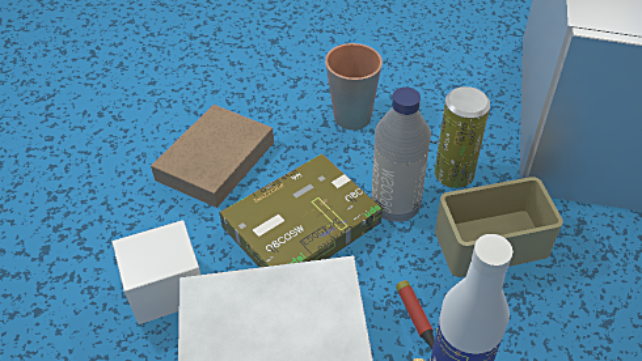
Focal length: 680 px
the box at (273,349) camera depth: 64.7 cm
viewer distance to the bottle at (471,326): 56.1 cm
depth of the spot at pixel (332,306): 67.5 cm
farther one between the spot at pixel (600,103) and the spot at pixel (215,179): the spot at pixel (215,179)
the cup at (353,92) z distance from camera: 86.8 cm
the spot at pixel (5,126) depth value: 94.6 cm
